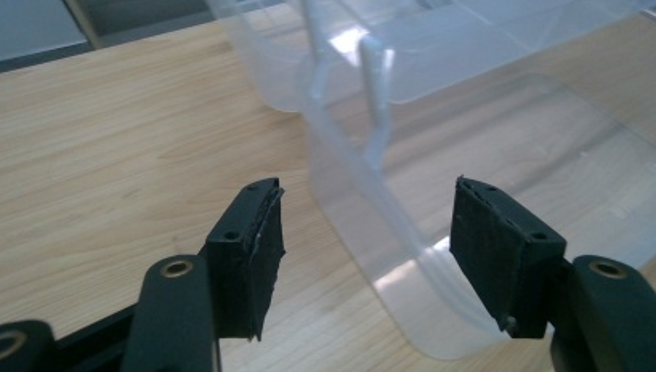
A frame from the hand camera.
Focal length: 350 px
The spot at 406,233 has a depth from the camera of 5.9 in.
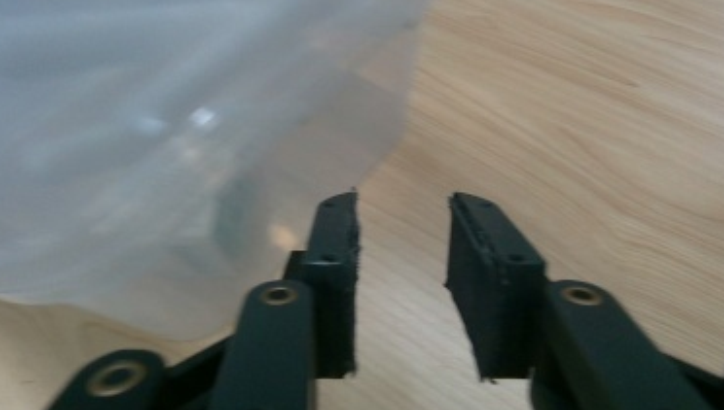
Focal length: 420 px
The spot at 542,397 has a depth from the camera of 2.9 in.
